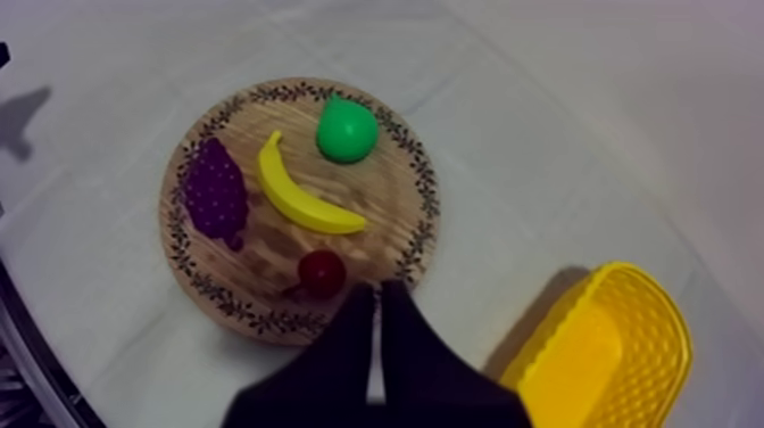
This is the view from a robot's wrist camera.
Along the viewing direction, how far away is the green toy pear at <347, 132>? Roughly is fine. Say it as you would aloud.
Forty-four centimetres.
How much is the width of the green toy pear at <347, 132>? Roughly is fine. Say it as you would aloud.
Six centimetres.
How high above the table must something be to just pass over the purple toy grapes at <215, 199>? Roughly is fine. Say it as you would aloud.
Four centimetres.
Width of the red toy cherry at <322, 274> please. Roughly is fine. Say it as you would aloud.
Five centimetres.
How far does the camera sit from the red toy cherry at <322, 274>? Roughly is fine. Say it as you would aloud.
Forty-one centimetres.
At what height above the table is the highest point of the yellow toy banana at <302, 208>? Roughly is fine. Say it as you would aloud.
Three centimetres.
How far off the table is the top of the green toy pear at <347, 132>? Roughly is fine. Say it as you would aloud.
Six centimetres.
